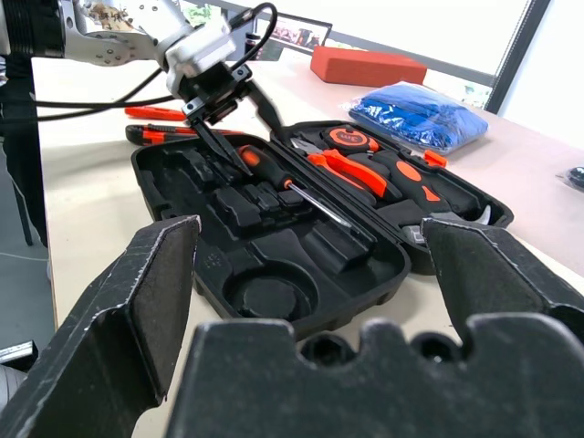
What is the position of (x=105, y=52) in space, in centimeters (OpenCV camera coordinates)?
(-15.9, -14.3, 31.1)

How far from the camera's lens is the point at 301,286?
22.6 centimetres

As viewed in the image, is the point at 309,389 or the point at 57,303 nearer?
the point at 309,389

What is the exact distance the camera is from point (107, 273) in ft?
0.214

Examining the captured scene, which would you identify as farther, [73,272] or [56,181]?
[56,181]

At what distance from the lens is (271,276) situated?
0.233 metres

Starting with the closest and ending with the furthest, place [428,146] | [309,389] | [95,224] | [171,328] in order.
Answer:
[309,389]
[171,328]
[95,224]
[428,146]

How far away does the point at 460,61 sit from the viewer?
32.84 inches

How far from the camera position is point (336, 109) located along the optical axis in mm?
608

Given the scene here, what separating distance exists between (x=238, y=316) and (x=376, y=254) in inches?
4.46

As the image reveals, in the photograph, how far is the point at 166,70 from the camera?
314mm

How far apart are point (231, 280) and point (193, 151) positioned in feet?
0.551

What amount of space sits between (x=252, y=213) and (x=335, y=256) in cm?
7.5

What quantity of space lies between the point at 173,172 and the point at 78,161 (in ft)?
0.323

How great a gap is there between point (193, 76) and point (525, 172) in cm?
44.1

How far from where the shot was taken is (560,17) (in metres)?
0.719

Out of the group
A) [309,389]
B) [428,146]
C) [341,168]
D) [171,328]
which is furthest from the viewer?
[428,146]

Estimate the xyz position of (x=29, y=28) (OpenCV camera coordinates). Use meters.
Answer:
(-0.202, -0.146, 0.278)

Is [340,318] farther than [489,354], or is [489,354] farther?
[340,318]

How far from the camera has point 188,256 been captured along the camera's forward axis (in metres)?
0.092

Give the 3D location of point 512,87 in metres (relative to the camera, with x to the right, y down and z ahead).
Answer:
(0.503, -0.290, 0.800)

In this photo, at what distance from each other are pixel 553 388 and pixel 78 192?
338 millimetres

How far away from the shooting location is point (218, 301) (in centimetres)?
20.4
